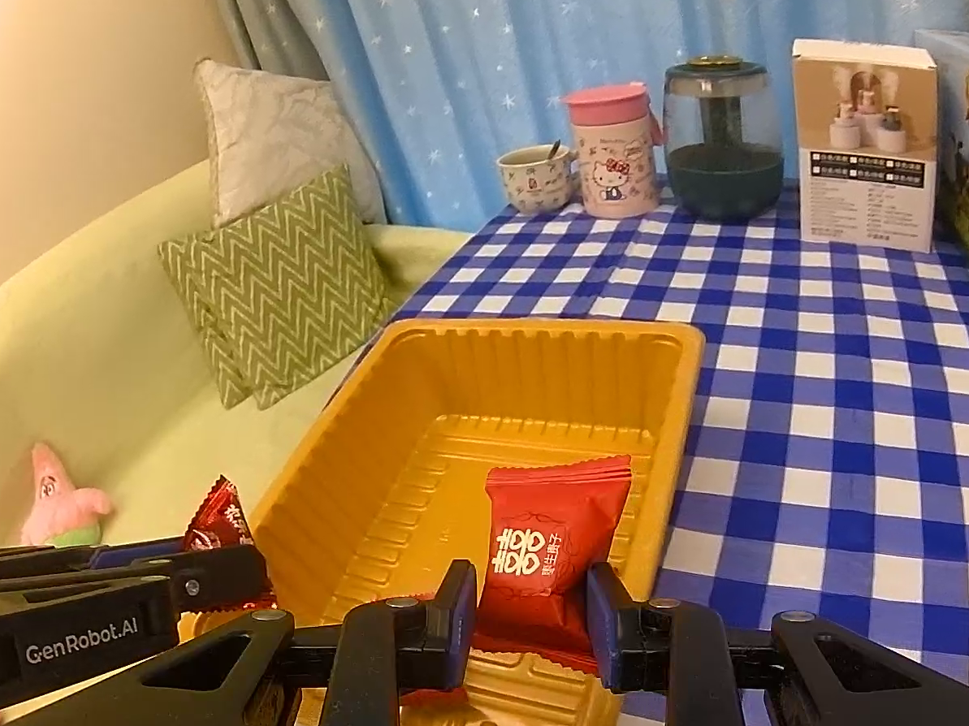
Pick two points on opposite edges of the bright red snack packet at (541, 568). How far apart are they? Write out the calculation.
True size ≈ 5.1 cm
Edges: (525, 653), (561, 465)
Size in the image = sqrt((561 - 525)^2 + (653 - 465)^2) = 191 px
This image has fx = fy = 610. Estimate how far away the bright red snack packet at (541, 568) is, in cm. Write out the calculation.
Depth = focal length * true size / size in the image = 610 * 5.1 / 191 = 16.3 cm
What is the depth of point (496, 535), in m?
0.15
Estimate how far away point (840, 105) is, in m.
0.43
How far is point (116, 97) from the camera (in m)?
1.04
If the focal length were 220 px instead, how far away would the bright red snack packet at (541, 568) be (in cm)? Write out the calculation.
Depth = focal length * true size / size in the image = 220 * 5.1 / 191 = 5.9 cm
